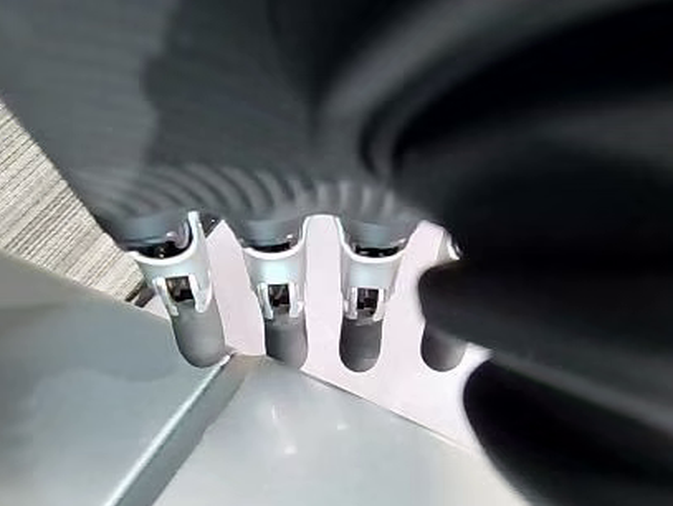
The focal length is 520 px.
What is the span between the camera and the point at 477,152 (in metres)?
0.062

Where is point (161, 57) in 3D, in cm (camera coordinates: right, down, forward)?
(-2.2, -2.5, 7.2)

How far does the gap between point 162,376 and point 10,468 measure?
0.177 ft

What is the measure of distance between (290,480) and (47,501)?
0.077 meters

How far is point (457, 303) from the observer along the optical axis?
79 millimetres

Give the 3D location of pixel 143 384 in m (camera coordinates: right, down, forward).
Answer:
(-0.068, 0.046, 0.181)

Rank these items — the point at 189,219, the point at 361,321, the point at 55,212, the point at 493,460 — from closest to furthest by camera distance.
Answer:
the point at 493,460, the point at 189,219, the point at 361,321, the point at 55,212

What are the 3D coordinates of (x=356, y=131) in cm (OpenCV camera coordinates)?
(0.3, -1.7, 7.6)

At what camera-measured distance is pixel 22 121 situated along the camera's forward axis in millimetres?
89

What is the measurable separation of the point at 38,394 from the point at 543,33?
0.636 feet

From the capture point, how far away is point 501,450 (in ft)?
0.259

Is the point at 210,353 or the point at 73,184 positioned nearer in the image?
the point at 73,184

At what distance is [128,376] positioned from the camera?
18.4 cm

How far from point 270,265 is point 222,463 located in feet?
0.210

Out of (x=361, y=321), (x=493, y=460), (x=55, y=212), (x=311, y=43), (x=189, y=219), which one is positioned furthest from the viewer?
(x=55, y=212)

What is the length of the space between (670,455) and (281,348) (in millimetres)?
147

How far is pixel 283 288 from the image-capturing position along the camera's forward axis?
171 millimetres

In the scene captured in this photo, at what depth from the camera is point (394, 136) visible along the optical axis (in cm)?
7.3

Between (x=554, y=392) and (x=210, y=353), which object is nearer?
(x=554, y=392)

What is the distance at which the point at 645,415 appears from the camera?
5.9cm

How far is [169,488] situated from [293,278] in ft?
0.246

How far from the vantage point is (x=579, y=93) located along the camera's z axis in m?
0.051

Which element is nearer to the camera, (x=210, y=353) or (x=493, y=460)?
(x=493, y=460)
